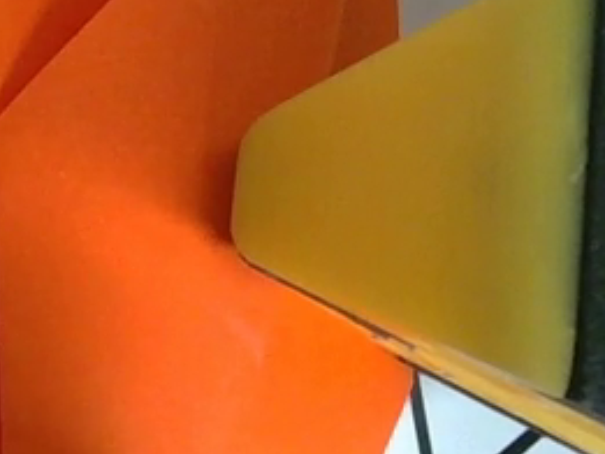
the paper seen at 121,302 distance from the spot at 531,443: 12.5 cm
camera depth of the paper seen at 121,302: 9.8 cm
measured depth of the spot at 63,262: 9.6 cm
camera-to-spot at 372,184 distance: 8.5 cm
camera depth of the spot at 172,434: 10.2 cm
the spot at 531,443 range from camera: 19.8 cm
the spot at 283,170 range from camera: 9.5 cm
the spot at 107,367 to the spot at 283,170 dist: 2.8 cm
